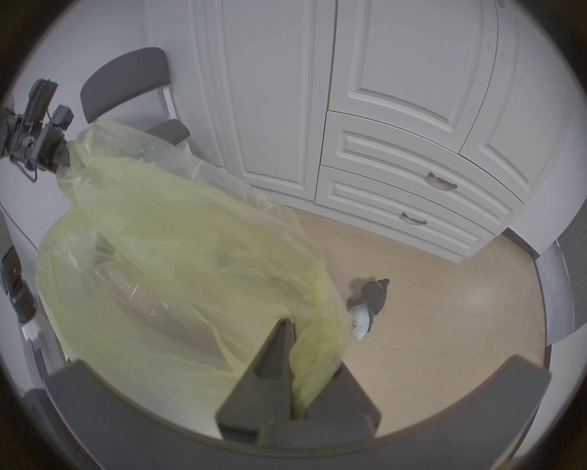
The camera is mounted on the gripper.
- foreground pick, the spot at column 261, row 171 vs the spot at column 427, row 142: The spot at column 427, row 142.
- greater camera distance (the spot at column 335, row 204, the spot at column 398, row 167): The spot at column 335, row 204.
- depth reading for the spot at column 223, row 131: 53.5 cm.
